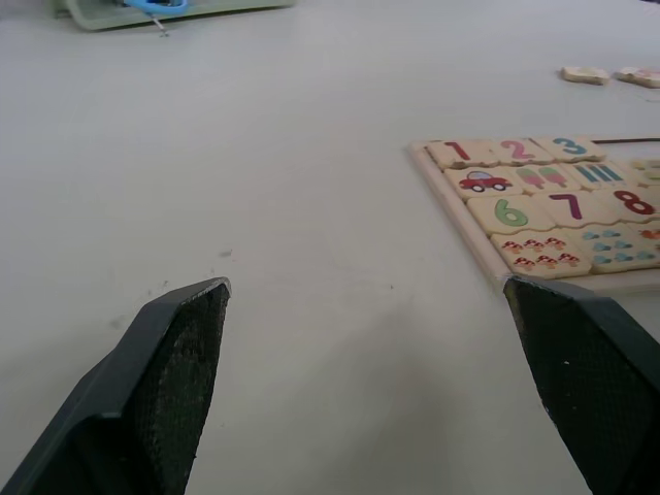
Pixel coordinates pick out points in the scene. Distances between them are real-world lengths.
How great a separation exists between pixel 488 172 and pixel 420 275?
0.307ft

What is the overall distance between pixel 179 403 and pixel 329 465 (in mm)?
58

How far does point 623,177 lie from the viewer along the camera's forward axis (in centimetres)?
23.4

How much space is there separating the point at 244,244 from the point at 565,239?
149mm

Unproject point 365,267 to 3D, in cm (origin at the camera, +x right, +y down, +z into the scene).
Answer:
(1.5, 1.0, 17.5)

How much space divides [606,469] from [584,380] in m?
0.014

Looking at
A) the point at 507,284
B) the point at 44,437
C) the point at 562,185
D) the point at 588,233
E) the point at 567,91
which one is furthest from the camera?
the point at 567,91

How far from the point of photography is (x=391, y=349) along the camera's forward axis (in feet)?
0.471

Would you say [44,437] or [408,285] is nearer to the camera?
[44,437]

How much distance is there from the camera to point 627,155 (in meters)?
0.262

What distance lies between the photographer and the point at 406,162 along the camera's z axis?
246mm

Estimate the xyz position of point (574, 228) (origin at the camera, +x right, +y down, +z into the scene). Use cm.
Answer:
(11.9, -0.7, 19.7)

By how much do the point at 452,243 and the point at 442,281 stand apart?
0.087 ft

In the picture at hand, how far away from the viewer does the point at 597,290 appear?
0.170m

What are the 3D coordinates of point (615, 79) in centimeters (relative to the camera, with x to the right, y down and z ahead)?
(26.3, -15.1, 37.4)

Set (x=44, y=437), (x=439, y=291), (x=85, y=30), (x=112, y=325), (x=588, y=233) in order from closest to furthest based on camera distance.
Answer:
(x=44, y=437) < (x=112, y=325) < (x=439, y=291) < (x=588, y=233) < (x=85, y=30)

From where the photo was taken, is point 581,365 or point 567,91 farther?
point 567,91

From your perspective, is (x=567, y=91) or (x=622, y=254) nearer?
(x=622, y=254)

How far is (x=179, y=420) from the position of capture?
0.069 meters

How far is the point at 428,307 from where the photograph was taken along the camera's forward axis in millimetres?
161

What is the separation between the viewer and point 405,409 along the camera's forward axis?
0.125 metres

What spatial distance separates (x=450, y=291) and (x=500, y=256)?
0.113 ft

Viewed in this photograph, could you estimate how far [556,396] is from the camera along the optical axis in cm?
8.0
